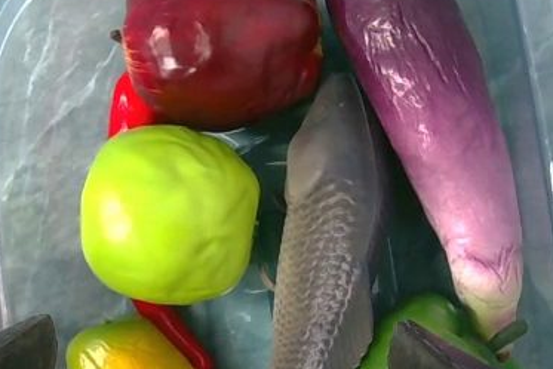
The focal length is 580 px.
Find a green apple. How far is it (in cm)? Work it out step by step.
Location: (169, 194)
Opposite edges: (154, 303), (180, 127)
Size in the image = √((180 - 154)² + (303 - 127)²) = 178 px
Real size ≈ 7.3 cm
Depth = focal length × real size / size in the image = 580 × 7.3 / 178 = 23.8 cm
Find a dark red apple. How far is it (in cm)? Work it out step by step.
Location: (221, 31)
Opposite edges: (122, 40), (319, 40)
Size in the image = 319 - 122 = 197 px
Real size ≈ 8.1 cm
Depth = focal length × real size / size in the image = 580 × 8.1 / 197 = 23.8 cm
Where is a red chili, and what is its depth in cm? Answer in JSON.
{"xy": [165, 317], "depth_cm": 30.0}
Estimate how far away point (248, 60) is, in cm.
22.9
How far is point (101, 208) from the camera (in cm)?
22.6
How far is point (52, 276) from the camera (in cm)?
35.8
